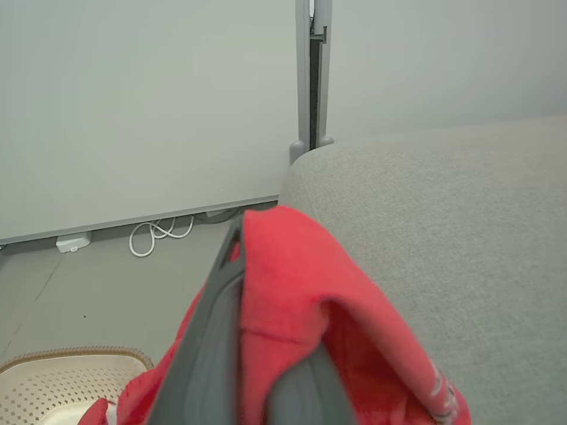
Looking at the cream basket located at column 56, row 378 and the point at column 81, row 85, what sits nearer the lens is the cream basket located at column 56, row 378.
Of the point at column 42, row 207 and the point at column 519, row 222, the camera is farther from the point at column 42, row 207.
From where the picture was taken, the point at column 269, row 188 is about 84.5 cm away.
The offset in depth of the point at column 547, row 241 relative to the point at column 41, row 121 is -33.4 cm.
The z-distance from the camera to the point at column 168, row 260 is 77.9 cm.
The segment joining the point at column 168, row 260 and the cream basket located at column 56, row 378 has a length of 37.7 cm.
